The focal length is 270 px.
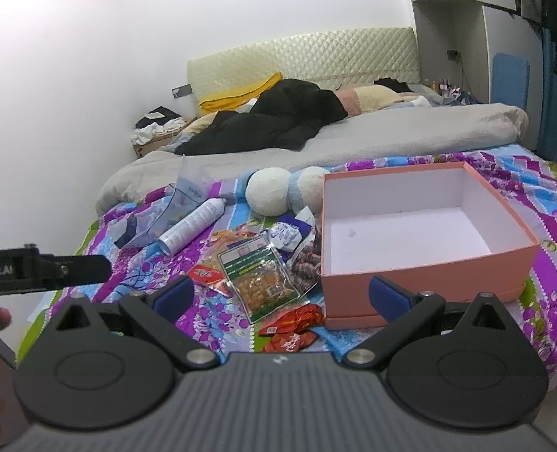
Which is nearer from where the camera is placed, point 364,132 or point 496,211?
point 496,211

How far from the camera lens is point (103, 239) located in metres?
0.721

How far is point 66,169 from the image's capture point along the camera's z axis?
3.833 feet

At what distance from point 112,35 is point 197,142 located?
1.584 metres

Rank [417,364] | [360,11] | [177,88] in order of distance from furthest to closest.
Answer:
1. [177,88]
2. [360,11]
3. [417,364]

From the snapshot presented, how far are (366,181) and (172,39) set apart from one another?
84.84 inches

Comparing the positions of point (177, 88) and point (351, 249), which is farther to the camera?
point (177, 88)

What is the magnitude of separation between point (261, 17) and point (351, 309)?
7.131 ft

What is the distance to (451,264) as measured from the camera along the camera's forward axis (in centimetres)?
29.4

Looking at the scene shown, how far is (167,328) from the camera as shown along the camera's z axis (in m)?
0.068

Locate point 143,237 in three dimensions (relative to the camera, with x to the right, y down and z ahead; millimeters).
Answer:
(-347, 33, 646)

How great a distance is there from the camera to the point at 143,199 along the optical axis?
2.808ft

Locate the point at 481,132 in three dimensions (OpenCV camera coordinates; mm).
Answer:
(757, -339, 765)

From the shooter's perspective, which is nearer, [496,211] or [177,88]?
[496,211]

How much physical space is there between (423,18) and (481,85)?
0.707m

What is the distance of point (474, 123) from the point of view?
0.794 metres

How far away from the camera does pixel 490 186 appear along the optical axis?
0.405m

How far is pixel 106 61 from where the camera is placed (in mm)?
1452

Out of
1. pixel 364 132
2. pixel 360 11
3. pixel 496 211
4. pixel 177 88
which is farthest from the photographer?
pixel 177 88

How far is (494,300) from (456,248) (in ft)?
1.602

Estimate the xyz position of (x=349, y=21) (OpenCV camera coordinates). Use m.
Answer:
(0.551, -1.576, 1.630)

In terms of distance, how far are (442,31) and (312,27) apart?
1.107 metres

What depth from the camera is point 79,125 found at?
4.136 feet
